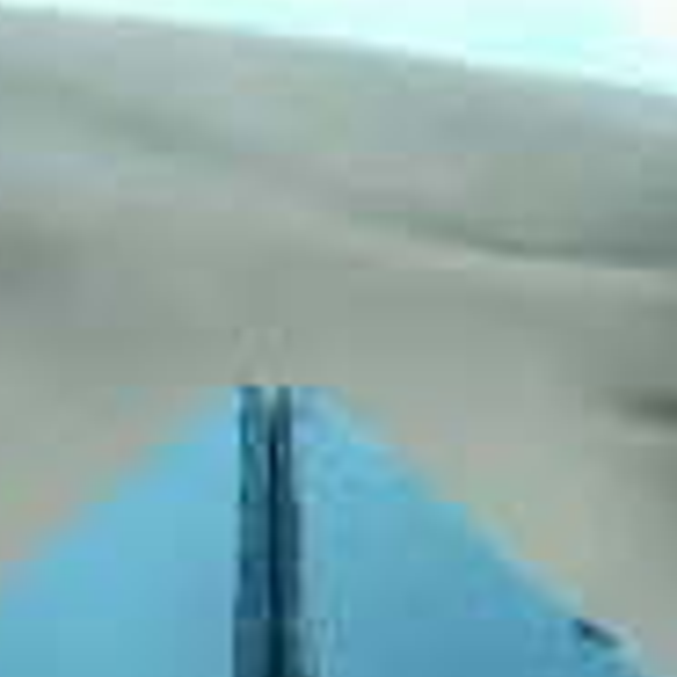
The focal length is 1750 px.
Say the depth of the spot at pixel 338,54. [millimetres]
The spot at pixel 338,54 sits about 375 millimetres away.
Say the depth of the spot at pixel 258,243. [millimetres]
The spot at pixel 258,243 sits about 377 millimetres away.
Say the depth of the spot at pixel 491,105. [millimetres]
The spot at pixel 491,105 sits about 398 millimetres away.
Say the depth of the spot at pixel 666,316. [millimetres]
The spot at pixel 666,316 sits about 438 millimetres away.
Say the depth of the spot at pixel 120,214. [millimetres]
The spot at pixel 120,214 sits about 359 millimetres away.
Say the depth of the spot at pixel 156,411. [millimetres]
The spot at pixel 156,411 sits about 373 millimetres away.
